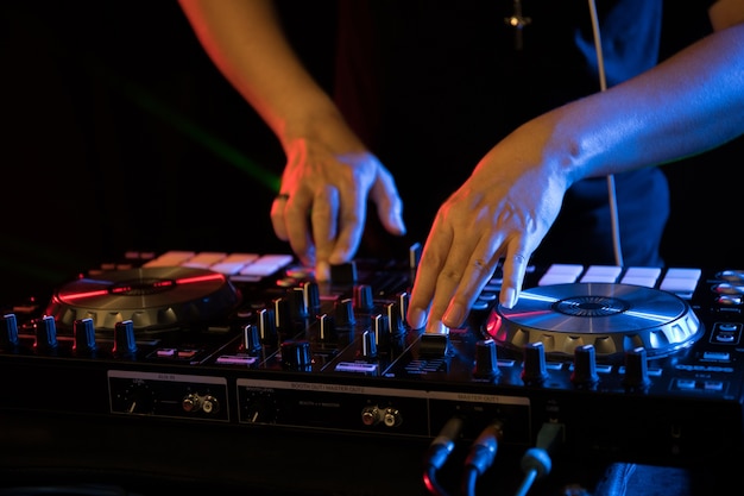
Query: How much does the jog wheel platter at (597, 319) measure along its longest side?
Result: About 15 centimeters
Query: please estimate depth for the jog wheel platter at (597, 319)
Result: About 111 centimeters
